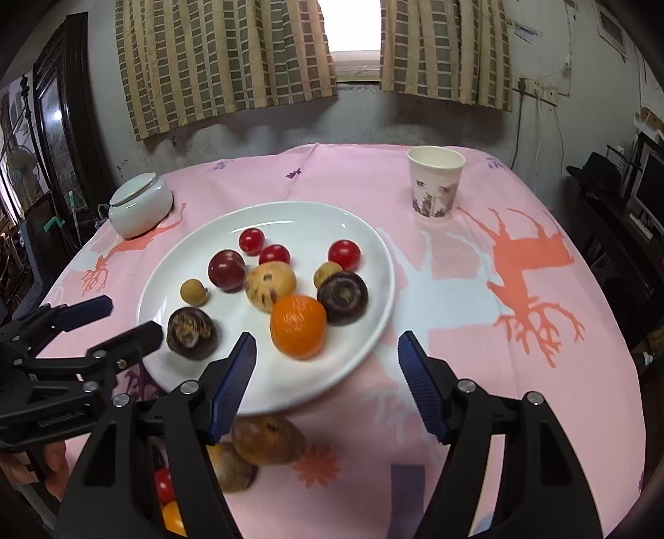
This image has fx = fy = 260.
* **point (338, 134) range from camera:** 87 cm
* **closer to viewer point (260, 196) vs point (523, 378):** Point (523, 378)
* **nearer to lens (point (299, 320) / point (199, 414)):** Point (199, 414)
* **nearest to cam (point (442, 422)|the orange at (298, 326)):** Point (442, 422)
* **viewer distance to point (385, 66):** 58 cm
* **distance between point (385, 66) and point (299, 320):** 80 cm
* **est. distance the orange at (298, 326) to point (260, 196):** 28 cm
